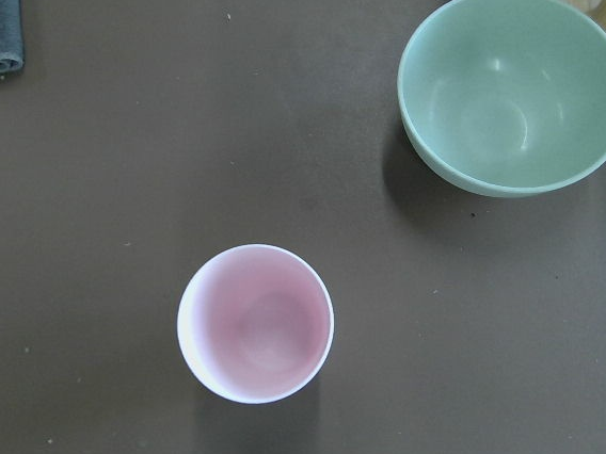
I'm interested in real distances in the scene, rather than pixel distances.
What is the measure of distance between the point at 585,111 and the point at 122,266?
0.318m

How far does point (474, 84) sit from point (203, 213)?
20.9 centimetres

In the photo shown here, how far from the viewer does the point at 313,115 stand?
1.175ft

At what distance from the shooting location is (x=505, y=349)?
12.16 inches

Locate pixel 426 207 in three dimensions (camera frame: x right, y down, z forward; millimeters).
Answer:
(84, -13, 336)

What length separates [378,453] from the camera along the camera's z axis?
0.979ft

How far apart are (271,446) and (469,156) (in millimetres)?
230

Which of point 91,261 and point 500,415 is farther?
point 91,261

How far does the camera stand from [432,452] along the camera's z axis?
29.7cm

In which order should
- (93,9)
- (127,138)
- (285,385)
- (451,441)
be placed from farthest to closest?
(93,9) → (127,138) → (451,441) → (285,385)

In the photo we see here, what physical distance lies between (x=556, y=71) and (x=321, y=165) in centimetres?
16.5

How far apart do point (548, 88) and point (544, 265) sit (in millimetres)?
118

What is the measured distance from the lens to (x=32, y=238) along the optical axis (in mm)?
348

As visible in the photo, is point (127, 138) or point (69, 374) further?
point (127, 138)

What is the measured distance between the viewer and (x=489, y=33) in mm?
328

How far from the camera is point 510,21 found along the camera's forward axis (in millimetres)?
319

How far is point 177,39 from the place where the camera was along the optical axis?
38.1cm

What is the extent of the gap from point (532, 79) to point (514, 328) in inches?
6.58

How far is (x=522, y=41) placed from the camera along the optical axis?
0.326 meters

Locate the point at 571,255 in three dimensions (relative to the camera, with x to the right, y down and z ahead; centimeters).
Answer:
(17.6, 1.9, 32.1)

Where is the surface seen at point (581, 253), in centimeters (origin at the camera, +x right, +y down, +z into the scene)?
(18.3, 1.7, 32.1)

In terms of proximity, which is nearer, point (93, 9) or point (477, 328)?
point (477, 328)

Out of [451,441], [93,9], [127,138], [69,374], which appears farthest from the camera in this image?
[93,9]
